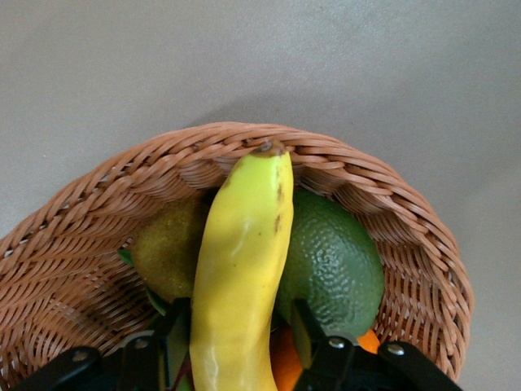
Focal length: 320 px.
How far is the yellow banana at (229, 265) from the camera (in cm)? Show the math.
Real size ~ 3.8 cm
Edges: (198, 262), (282, 270)
Size in pixels = sqrt((282 - 198)**2 + (270 - 262)**2) = 84 px
Distance from the camera = focal length * real size / size in pixels = 320 * 3.8 / 84 = 14.5 cm
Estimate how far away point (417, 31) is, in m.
0.191
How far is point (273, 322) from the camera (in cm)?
18.2
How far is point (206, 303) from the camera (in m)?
0.138
